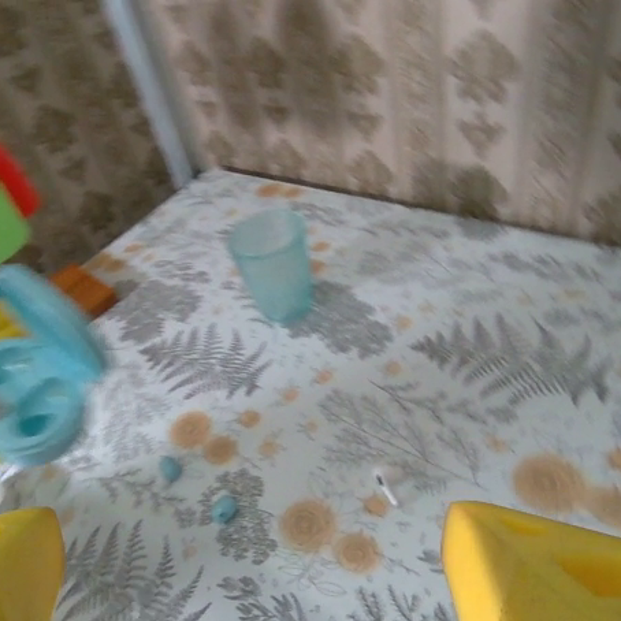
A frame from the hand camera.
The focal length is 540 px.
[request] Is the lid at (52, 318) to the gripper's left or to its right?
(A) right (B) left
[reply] B
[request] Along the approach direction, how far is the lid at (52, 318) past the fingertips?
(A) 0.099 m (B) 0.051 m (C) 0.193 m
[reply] A
